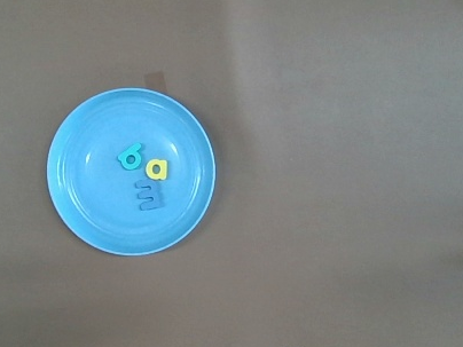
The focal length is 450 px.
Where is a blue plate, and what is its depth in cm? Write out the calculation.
Pixel: (115, 215)
Edges: (47, 171), (214, 171)
Size in pixels = 214 − 47 = 167 px
Actual size ≈ 19.7 cm
Depth = focal length × actual size ÷ size in pixels = 450 × 19.7 ÷ 167 = 53.1 cm
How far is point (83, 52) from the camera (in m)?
0.538
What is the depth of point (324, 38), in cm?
54.1
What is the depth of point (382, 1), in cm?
53.9
